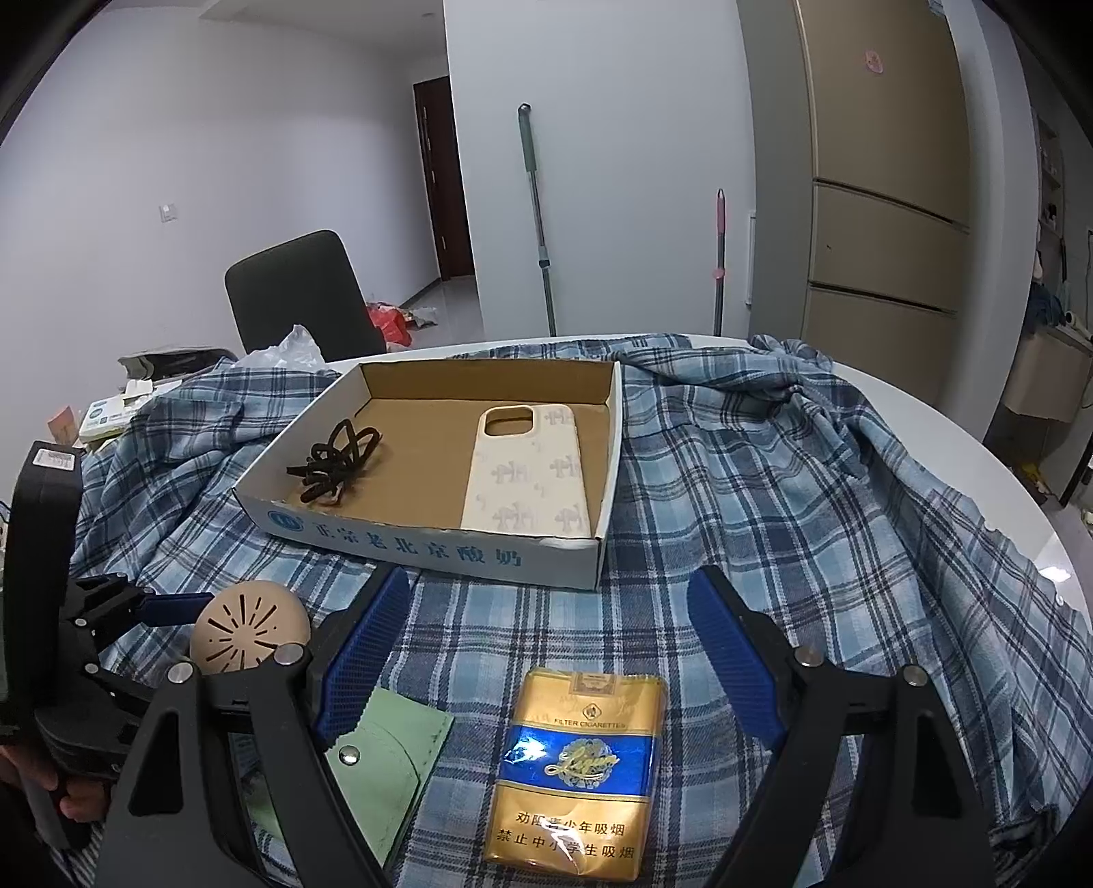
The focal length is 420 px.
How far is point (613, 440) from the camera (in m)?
0.247
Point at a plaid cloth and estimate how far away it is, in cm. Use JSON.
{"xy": [760, 466], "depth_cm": 26.3}
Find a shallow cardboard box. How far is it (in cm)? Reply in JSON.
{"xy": [400, 513], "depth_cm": 25.6}
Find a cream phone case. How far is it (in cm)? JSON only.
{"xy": [525, 485], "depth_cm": 25.4}
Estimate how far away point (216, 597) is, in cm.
17.9
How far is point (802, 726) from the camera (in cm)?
5.0
